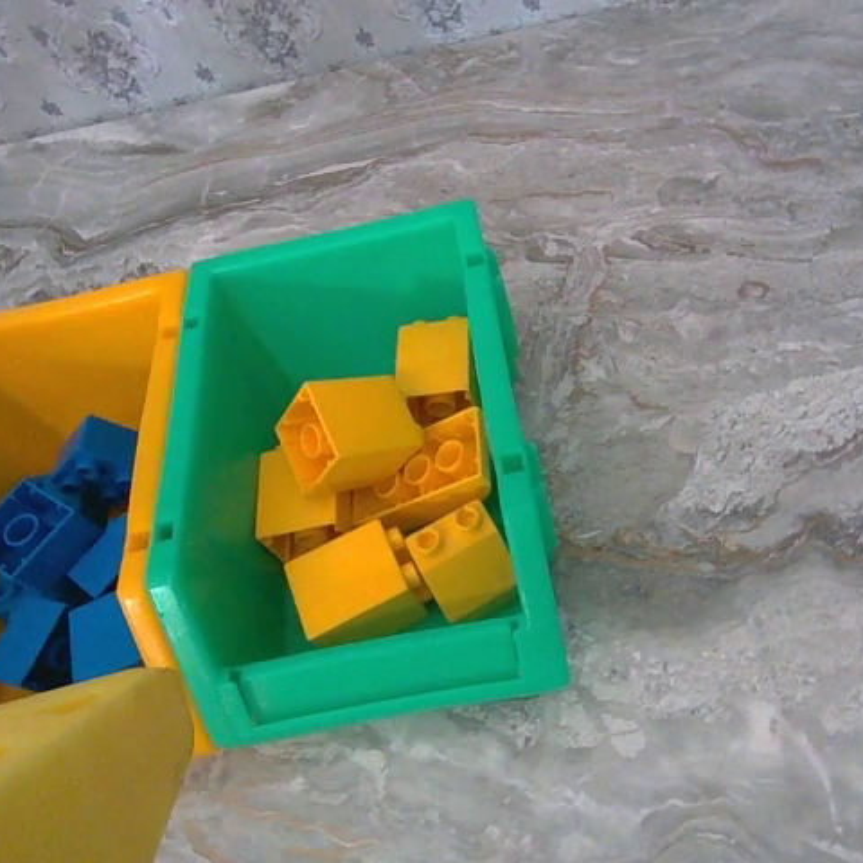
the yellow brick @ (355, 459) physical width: 5.1 cm.
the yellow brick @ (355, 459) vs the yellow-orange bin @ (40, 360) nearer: The yellow brick.
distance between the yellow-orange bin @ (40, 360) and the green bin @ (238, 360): 9.3 cm.
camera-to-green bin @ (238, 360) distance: 28.5 cm.
